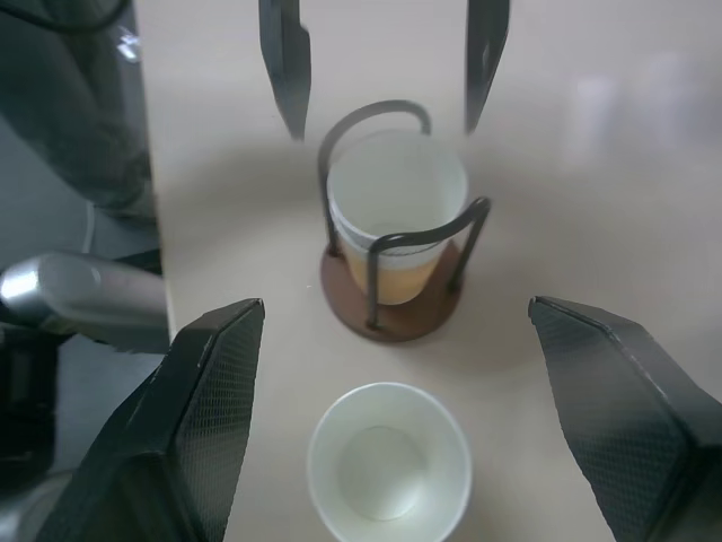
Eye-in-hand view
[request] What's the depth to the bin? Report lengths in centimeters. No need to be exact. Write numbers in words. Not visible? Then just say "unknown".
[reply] unknown
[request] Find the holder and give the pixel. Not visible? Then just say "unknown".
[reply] (389,317)
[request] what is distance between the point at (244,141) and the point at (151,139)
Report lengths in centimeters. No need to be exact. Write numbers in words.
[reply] Eight centimetres
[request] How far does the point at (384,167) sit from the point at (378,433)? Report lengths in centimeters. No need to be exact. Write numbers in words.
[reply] Seventeen centimetres
